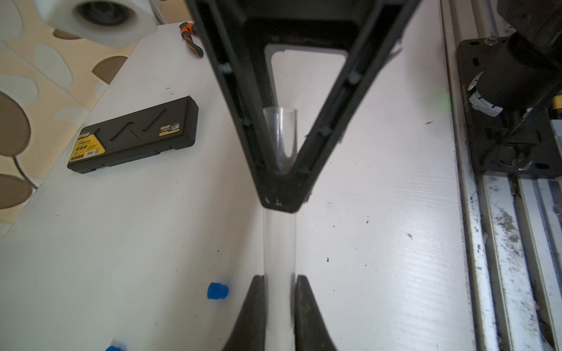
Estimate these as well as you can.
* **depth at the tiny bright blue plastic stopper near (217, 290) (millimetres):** 221
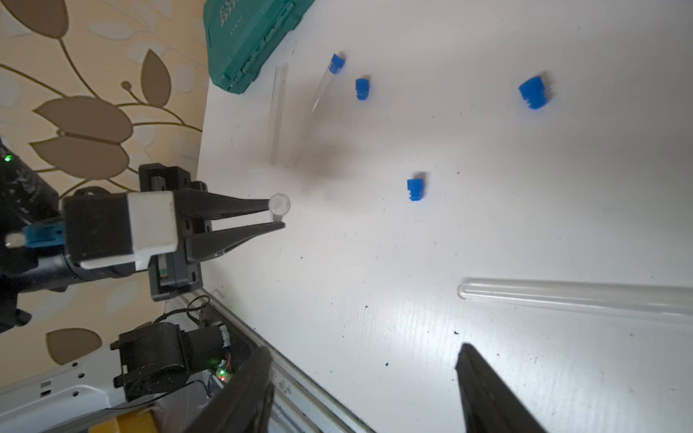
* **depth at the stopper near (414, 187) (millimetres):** 275
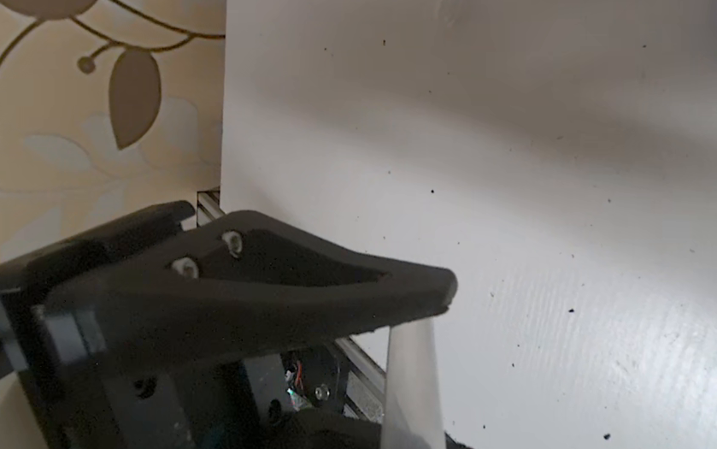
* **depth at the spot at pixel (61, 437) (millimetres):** 146
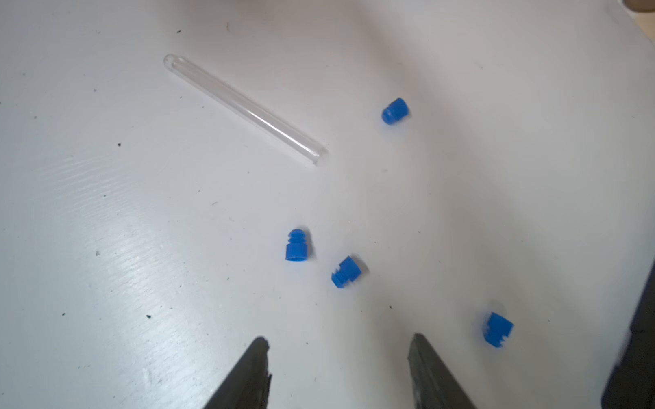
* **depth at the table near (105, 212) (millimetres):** 204
